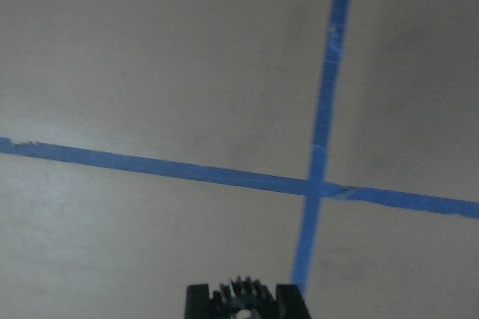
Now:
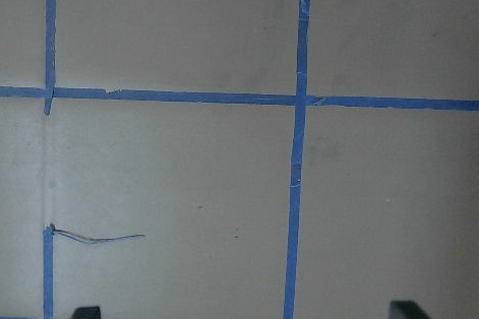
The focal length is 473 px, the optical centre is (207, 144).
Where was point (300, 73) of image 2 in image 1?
[318, 147]
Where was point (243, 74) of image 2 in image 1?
[226, 139]
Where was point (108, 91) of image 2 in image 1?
[15, 143]
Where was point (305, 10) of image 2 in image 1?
[338, 46]
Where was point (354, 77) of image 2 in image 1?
[404, 162]
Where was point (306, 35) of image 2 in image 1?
[335, 86]
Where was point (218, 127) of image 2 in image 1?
[180, 215]
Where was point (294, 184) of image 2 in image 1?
hidden
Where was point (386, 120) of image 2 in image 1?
[447, 233]
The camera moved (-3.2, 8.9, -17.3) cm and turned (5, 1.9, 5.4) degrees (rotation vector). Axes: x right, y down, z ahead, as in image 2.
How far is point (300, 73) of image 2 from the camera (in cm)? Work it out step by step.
Match in image 1: (318, 147)
Lens distortion: small
Without the rotation = (318, 147) rotated by (-5, -1.9, -5.4) degrees = (304, 178)
Parallax in y = 178 - 73 = 105 px
Pixels from centre = 178 - 144 = 34 px
Depth = (focal length * move down - pixels from centre * move ahead) / parallax = (473 * 8.9 - 34 * (-17.3)) / 105 = (4209.7 - (-588.2)) / 105 = 4797.9 / 105 = 45.7 cm
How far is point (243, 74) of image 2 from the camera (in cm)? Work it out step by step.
Match in image 1: (226, 139)
Lens distortion: small
Without the rotation = (226, 139) rotated by (-5, -1.9, -5.4) degrees = (212, 179)
Parallax in y = 179 - 74 = 105 px
Pixels from centre = 179 - 144 = 35 px
Depth = (focal length * move down - pixels from centre * move ahead) / parallax = (473 * 8.9 - 35 * (-17.3)) / 105 = (4209.7 - (-605.5)) / 105 = 4815.2 / 105 = 45.9 cm
